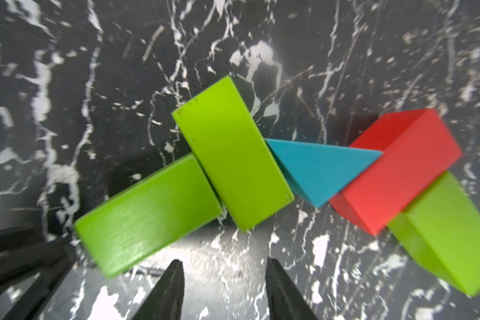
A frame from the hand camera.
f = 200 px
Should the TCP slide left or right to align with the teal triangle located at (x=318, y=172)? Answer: Right.
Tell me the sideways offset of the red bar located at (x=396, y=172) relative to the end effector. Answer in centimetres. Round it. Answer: 8 centimetres right.
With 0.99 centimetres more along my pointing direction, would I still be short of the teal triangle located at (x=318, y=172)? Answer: Yes.
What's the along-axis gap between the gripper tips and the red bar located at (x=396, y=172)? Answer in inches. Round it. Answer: ~1 inch.
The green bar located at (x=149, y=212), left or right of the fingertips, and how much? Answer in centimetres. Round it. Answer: 4 centimetres left.
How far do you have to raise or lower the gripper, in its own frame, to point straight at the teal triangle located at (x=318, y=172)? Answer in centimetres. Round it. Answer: It's 4 centimetres up in the gripper's frame.
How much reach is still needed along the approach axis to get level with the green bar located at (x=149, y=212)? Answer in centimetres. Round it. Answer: ~1 centimetre.
